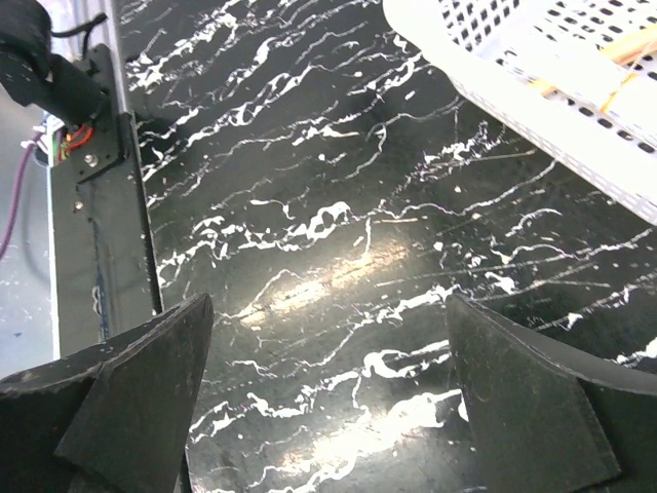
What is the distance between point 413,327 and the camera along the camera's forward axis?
300 millimetres

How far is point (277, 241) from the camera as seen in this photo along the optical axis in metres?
0.36

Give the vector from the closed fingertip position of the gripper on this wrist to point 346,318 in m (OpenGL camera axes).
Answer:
(0.013, -0.034, -0.170)

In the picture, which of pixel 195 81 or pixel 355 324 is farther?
pixel 195 81

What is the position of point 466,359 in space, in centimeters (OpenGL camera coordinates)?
(4.2, -3.4, -12.7)

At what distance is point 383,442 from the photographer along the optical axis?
0.28 m

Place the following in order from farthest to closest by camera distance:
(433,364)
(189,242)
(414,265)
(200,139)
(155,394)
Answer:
(200,139) → (189,242) → (414,265) → (433,364) → (155,394)

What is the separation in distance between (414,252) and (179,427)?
23.3 centimetres

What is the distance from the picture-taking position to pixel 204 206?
0.40 meters

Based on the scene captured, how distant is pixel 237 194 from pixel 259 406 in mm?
195

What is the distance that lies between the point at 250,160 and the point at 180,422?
31.5 centimetres

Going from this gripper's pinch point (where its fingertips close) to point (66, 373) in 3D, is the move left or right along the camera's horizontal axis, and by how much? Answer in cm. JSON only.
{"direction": "left", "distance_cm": 5.0}

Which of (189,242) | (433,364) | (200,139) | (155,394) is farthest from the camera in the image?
(200,139)

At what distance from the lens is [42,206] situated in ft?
1.59

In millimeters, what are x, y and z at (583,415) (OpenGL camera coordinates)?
(43, -28, -67)

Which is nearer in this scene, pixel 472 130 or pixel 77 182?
pixel 472 130

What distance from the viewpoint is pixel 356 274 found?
1.072 ft

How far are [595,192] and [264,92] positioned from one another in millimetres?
316

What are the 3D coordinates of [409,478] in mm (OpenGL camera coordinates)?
(52, -155, -273)

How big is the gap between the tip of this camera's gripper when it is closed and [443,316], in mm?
170

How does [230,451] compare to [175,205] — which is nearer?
[230,451]

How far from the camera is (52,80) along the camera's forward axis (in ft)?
1.40

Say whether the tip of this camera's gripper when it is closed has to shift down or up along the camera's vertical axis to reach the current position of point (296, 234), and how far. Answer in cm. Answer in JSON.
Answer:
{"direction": "up", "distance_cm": 3.4}

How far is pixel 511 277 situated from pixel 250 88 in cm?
31.9

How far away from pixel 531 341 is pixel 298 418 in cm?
25.0

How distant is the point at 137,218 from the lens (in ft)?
1.40

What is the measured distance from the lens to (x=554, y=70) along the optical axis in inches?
11.23
